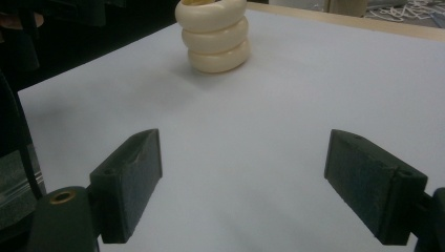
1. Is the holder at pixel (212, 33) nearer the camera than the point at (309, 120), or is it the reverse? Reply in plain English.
It looks like the point at (309, 120) is nearer.
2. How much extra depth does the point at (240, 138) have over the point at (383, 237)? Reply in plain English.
Estimated 18.2 cm.
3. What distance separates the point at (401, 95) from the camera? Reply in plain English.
Around 25.7 cm.
